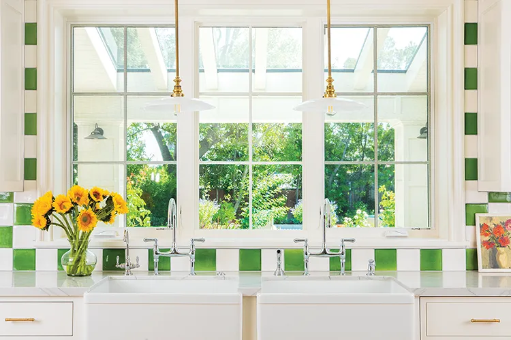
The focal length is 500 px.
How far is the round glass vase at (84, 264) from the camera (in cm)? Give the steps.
Endpoints: (61, 262), (96, 262)
Actual size ~ 17.3 cm
Size in pixels = 96 - 61 = 35 px
Distance = focal length * actual size / size in pixels = 500 * 17.3 / 35 = 247.1 cm
